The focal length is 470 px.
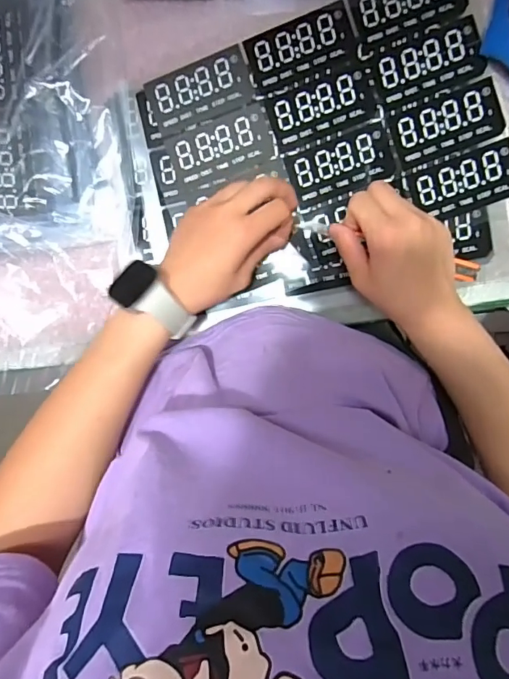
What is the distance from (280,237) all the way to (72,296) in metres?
0.188

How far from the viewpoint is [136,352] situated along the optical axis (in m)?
0.345

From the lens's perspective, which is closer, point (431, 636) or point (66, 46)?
point (431, 636)

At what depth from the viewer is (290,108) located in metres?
0.402

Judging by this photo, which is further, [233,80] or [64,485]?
[233,80]

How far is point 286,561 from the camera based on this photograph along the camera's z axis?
19.1 centimetres

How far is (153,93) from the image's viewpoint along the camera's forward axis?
0.407 meters

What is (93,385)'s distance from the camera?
1.095ft

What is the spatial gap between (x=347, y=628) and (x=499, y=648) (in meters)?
0.051

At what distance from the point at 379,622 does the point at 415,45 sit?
42.1cm

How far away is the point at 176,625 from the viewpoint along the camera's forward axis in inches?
6.57

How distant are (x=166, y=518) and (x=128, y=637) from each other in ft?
0.161

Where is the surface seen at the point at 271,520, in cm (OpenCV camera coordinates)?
(0.7, 8.0, 20.9)

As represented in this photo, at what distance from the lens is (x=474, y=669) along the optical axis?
15.5 centimetres

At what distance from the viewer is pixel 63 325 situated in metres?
0.448

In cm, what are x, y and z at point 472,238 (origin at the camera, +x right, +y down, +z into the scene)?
(19.2, -8.9, 40.7)

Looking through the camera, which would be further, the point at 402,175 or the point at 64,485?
the point at 402,175

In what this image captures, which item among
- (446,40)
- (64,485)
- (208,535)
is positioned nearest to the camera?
(208,535)

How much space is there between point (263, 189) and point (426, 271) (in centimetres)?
14.2

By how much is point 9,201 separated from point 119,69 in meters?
0.154

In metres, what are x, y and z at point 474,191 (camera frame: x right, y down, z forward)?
(0.190, -0.128, 0.399)

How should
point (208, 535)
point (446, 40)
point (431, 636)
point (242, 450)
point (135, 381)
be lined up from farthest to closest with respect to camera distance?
point (446, 40), point (135, 381), point (242, 450), point (208, 535), point (431, 636)

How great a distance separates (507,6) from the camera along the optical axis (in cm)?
36.2
